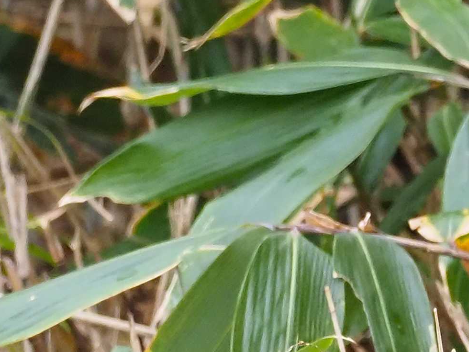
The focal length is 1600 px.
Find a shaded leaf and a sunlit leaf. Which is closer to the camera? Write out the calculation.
Shaded leaf: pixel (282, 76), depth ≈ 78.8 cm
Sunlit leaf: pixel (399, 334), depth ≈ 71.1 cm
Comparison: 71.1 < 78.8
Closer: sunlit leaf
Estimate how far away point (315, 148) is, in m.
0.777
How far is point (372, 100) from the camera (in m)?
0.800
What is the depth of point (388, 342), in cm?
70.6
